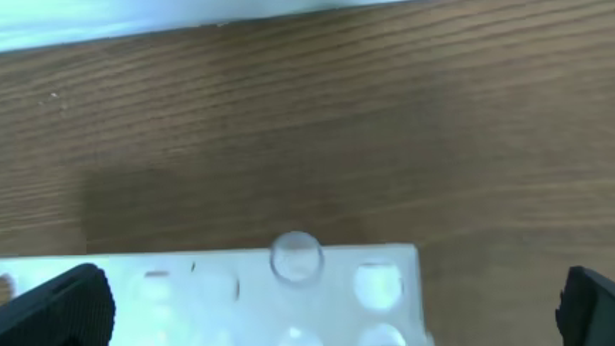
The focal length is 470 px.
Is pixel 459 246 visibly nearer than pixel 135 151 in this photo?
Yes

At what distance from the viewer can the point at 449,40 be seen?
296mm

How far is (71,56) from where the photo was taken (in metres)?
0.314

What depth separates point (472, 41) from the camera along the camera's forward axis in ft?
0.964

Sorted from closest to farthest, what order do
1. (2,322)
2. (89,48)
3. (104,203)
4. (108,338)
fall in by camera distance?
1. (2,322)
2. (108,338)
3. (104,203)
4. (89,48)

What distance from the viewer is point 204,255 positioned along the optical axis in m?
0.187

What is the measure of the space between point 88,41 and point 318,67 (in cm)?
15.6

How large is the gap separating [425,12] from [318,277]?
204 mm

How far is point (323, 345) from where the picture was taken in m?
0.178

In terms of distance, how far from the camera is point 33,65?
1.032ft

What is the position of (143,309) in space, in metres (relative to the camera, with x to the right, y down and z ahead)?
(-0.064, 0.053, 0.187)

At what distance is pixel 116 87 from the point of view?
1.005 ft

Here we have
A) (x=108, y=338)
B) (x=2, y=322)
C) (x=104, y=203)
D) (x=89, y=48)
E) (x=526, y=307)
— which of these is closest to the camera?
(x=2, y=322)

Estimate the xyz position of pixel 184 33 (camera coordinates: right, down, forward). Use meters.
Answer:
(-0.081, -0.093, 0.310)

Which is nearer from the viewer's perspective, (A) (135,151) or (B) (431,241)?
(B) (431,241)

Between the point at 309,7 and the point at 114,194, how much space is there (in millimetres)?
171

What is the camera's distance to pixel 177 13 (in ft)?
0.971

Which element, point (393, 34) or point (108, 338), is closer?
point (108, 338)

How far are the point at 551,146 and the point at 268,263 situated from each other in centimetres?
19.3

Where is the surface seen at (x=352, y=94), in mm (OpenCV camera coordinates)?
(29, -50, 292)

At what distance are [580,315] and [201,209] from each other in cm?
22.5

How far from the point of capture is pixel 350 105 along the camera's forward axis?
0.290 metres

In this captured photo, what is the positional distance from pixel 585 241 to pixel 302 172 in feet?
0.554
